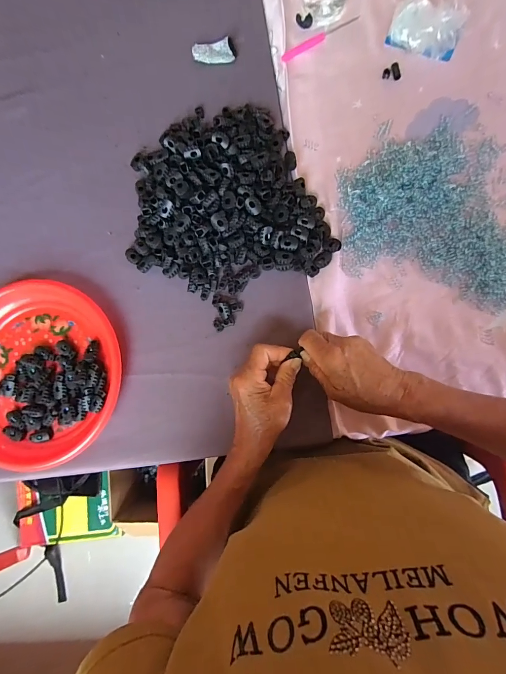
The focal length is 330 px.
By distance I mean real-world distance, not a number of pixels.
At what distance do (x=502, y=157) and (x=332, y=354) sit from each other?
0.33 m

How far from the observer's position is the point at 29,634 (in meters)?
0.92

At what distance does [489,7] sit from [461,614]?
0.64m

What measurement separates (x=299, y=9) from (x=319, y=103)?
13.4 centimetres

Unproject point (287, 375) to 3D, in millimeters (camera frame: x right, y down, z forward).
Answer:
(36, 41, 351)

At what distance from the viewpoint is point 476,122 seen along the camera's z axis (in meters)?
0.41

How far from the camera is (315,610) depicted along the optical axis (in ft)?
0.63

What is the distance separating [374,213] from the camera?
39.6 cm

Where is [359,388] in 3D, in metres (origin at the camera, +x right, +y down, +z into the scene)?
(0.100, 0.049, 0.315)

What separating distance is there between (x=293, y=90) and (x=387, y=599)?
1.757 feet

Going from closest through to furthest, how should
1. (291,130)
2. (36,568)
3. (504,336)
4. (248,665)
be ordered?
(248,665), (504,336), (291,130), (36,568)

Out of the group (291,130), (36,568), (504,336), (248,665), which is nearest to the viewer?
(248,665)

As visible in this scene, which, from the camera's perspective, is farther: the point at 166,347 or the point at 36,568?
the point at 36,568

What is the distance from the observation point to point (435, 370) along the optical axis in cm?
38.7

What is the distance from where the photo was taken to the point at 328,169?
16.65 inches

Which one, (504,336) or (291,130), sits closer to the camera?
(504,336)

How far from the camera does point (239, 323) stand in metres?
0.41

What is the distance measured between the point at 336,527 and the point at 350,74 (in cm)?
52.4

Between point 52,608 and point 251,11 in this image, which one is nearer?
point 251,11

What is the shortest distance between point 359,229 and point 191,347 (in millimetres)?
251

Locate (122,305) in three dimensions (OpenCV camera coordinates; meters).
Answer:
(-0.169, -0.040, 0.430)

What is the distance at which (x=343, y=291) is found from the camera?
1.327 feet

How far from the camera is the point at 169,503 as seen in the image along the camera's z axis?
0.43 metres
